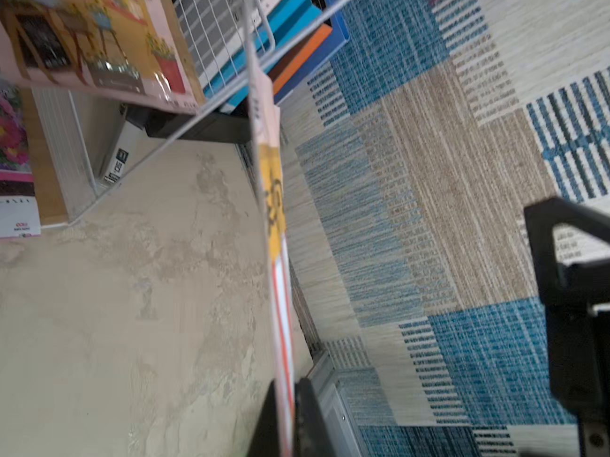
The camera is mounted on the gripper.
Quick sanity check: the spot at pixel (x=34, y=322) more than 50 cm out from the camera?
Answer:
No
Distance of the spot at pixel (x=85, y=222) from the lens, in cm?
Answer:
38.4 cm
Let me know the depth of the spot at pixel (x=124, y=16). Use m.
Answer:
0.195 m
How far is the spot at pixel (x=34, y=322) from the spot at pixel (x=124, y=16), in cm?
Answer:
29.8 cm
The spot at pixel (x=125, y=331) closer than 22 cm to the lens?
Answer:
No
